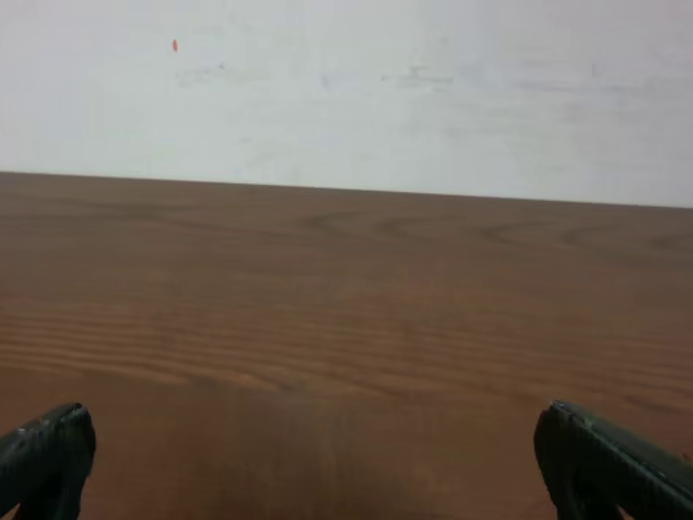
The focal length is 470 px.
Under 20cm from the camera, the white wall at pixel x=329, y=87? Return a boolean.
False
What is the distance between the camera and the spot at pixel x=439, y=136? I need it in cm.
The spot at pixel x=439, y=136 lies at roughly 57.0cm from the camera.
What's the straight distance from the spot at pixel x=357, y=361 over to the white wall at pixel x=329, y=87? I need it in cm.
In the real scene, the spot at pixel x=357, y=361 and the white wall at pixel x=329, y=87 are separated by 33.8cm, point to point.
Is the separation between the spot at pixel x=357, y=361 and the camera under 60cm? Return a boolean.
True
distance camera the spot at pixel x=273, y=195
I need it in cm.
From the viewpoint of this photo, the spot at pixel x=273, y=195 is 58.0cm away.
